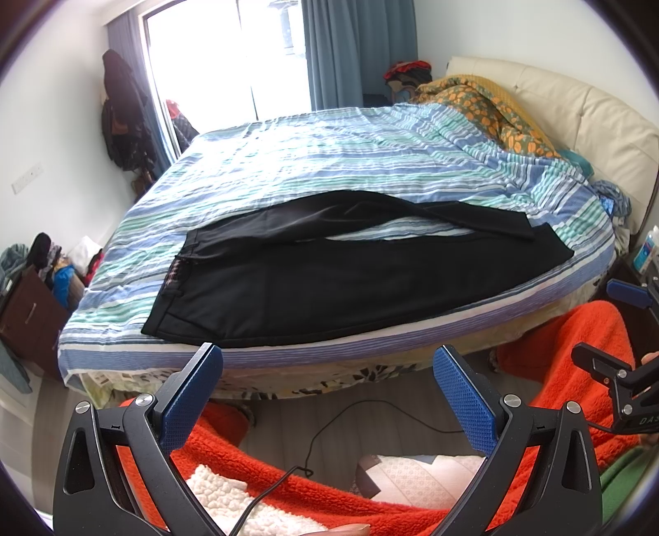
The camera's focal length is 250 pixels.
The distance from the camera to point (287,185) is 0.718 meters.
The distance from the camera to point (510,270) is 0.407 meters.
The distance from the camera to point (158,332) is 0.362 meters.
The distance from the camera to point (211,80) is 2.089 meters.
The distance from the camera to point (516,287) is 0.382 meters.
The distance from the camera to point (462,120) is 0.909 meters.
